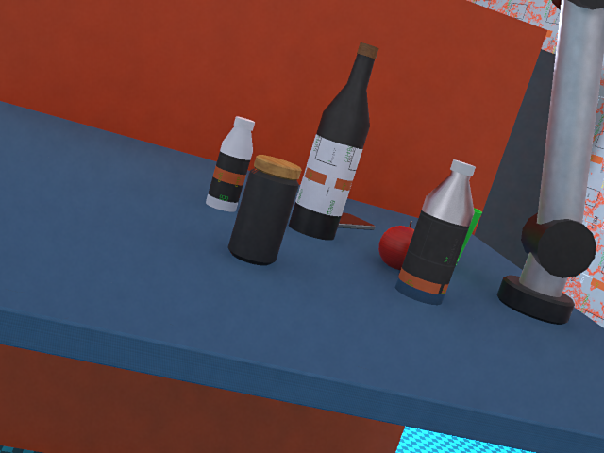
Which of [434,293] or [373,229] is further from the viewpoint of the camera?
[373,229]

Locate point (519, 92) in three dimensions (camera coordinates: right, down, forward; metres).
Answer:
(0.494, -0.303, 1.555)

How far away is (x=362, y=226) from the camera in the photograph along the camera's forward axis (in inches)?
49.19

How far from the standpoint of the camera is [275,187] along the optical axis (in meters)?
0.805

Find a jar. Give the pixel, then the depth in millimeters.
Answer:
(264,210), 810 millimeters

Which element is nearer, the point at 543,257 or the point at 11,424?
the point at 543,257

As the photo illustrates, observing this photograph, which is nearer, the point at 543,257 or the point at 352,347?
the point at 352,347

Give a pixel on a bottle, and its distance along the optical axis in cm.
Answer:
(335,154), 104.1 cm

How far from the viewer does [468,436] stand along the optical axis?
606 mm

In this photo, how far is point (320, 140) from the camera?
1052mm

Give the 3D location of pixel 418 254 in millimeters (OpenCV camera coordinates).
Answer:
(150, 36, 886)

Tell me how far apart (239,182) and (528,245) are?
445 mm

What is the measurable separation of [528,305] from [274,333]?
495 millimetres

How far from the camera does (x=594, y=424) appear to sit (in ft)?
2.127

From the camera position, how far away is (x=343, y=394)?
58.0 centimetres

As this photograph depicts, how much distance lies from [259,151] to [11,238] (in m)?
0.876

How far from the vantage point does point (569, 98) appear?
0.945 meters

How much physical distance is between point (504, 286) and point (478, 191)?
0.615 m

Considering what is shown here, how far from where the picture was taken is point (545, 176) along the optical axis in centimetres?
98.8
